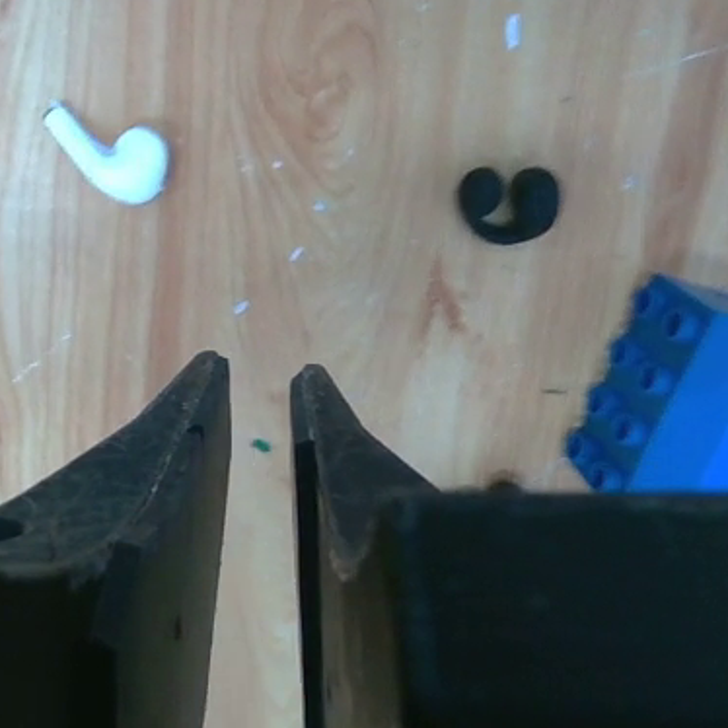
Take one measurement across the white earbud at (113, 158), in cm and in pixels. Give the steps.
Real span ~ 2.8 cm
Endpoints: (56, 143), (167, 173)
Span in the image = sqrt((167 - 56)**2 + (173 - 143)**2) = 115 px
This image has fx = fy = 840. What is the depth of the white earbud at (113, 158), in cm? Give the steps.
Depth = focal length * real span / span in the image = 840 * 2.8 / 115 = 20.5 cm
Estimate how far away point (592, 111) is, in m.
0.221
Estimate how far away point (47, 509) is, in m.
0.082
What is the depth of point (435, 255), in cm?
23.0
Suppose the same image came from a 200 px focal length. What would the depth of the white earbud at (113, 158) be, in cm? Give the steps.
Depth = focal length * real span / span in the image = 200 * 2.8 / 115 = 4.9 cm
